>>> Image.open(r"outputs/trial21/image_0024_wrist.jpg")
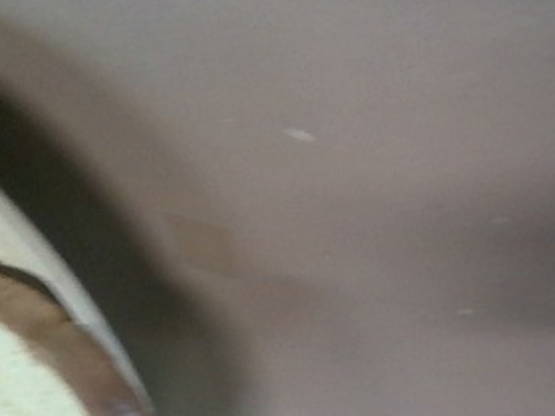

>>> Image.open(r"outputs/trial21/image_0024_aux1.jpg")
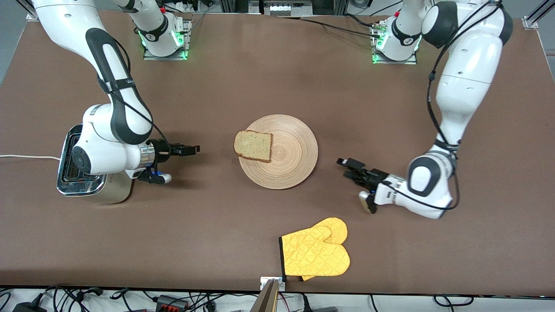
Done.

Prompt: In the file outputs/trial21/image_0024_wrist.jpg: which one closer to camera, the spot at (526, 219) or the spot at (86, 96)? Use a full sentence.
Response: Looking at the spot at (526, 219) and the spot at (86, 96), what sits nearer the lens is the spot at (526, 219).

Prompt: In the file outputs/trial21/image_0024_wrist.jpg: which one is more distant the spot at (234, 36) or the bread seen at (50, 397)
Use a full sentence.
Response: Of the spot at (234, 36) and the bread seen at (50, 397), the more remote from the camera is the bread seen at (50, 397).

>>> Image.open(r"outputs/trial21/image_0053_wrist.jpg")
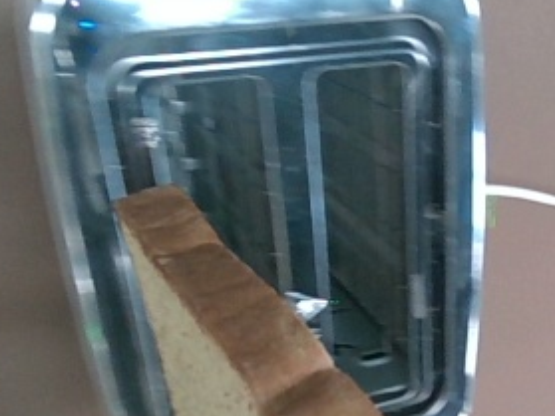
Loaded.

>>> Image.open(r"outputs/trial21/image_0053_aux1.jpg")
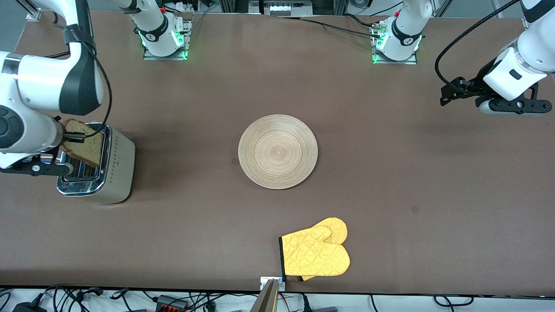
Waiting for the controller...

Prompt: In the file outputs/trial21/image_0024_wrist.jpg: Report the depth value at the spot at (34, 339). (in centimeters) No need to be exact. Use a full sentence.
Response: From the lens, the spot at (34, 339) is about 29 cm away.

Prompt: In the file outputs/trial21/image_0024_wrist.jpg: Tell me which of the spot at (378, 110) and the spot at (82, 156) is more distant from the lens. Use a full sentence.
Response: Checking the spot at (378, 110) against the spot at (82, 156), the farther from the camera turns out to be the spot at (82, 156).

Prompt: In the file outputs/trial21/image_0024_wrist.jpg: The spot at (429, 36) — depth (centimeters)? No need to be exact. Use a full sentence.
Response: From the look of it, the spot at (429, 36) is 22 cm from the camera.

